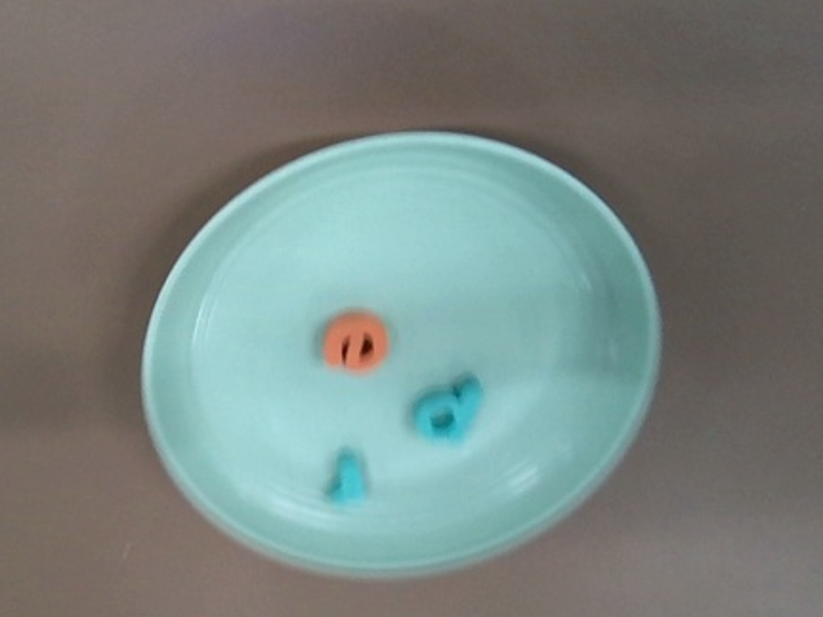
* **width (the blue plate):** 196 millimeters
